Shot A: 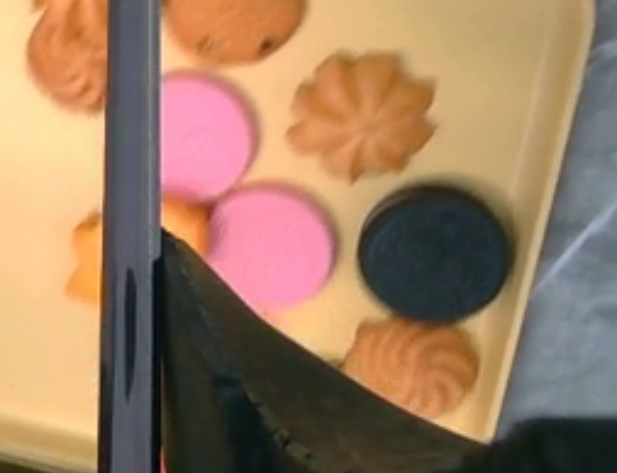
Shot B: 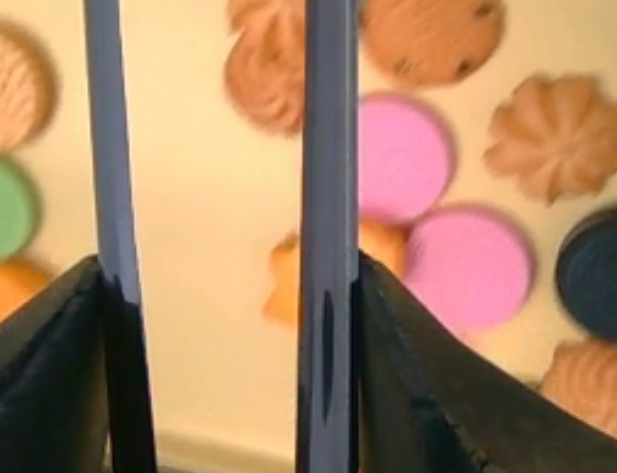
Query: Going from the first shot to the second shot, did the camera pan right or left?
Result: left
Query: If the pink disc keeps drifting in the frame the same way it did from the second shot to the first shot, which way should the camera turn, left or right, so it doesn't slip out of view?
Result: left
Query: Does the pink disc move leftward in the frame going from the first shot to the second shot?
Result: no
